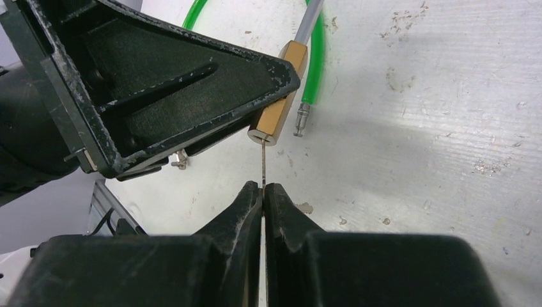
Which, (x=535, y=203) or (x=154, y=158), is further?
(x=535, y=203)

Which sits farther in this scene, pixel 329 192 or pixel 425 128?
pixel 329 192

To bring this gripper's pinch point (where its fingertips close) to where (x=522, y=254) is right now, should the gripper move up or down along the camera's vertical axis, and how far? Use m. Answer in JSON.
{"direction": "down", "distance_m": 0.041}

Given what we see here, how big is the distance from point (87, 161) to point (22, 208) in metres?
0.675

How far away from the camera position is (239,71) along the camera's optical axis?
0.118 meters

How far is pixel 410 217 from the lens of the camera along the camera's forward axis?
203 mm

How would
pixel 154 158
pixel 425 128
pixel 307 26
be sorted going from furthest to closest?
pixel 425 128, pixel 307 26, pixel 154 158

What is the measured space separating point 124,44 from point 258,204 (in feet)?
0.285

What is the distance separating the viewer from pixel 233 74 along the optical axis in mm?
118

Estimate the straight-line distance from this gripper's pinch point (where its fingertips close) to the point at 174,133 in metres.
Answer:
0.056

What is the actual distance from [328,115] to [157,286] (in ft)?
0.803

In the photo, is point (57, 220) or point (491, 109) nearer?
point (491, 109)

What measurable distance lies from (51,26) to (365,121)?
0.211 metres

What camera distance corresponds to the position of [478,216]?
177mm

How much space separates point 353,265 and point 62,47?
12.0 centimetres

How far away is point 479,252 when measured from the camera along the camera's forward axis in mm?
175

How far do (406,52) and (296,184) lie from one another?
0.492 ft

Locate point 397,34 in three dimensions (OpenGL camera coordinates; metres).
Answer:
(0.104, 0.096, -0.223)

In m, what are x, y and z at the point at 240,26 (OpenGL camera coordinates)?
(-0.038, 0.166, -0.363)

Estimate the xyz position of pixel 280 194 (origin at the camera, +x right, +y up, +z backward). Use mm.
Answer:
(5, -18, -120)

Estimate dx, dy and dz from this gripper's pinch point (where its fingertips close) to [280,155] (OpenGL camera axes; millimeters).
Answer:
(15, 16, -145)

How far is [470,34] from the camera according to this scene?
0.619 ft

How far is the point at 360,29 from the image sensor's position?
9.67 inches

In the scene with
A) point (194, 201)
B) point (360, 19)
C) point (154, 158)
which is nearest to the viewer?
point (154, 158)

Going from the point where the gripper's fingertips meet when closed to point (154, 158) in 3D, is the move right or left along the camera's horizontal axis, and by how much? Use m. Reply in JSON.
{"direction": "left", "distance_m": 0.043}

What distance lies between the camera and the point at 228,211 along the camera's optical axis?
3.90 inches

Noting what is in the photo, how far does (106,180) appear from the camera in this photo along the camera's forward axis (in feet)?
2.137
